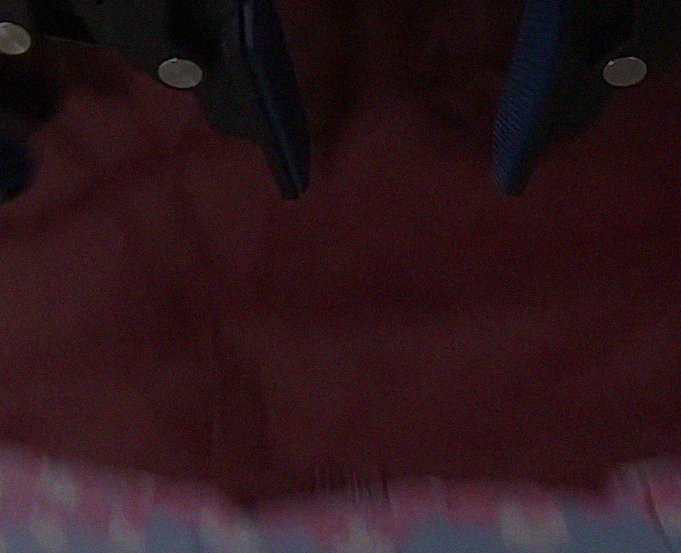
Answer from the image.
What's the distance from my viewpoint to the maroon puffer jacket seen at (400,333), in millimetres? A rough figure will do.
180

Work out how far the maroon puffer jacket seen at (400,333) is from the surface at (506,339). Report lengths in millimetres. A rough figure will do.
33

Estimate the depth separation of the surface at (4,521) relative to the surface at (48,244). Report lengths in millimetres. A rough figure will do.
250

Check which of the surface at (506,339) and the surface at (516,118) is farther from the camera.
surface at (506,339)

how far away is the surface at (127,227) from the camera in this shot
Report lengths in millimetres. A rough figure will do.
174

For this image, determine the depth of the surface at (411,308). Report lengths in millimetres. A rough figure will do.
176

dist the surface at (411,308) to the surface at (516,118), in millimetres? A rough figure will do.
86

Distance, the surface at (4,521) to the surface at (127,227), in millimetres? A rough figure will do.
423

